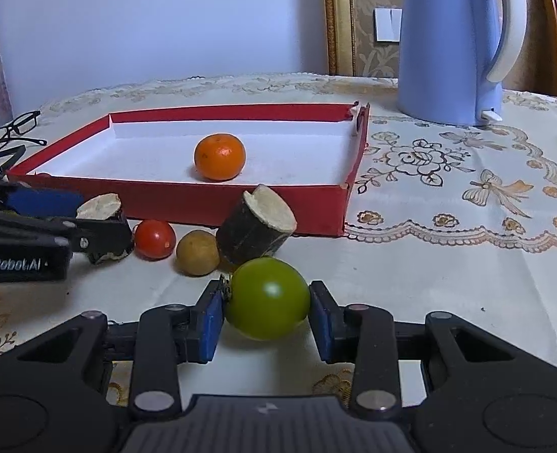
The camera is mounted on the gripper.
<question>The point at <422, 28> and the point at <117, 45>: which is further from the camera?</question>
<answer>The point at <117, 45>.</answer>
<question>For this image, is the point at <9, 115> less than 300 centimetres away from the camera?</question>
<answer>Yep.</answer>
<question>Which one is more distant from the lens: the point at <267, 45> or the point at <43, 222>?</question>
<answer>The point at <267, 45>.</answer>
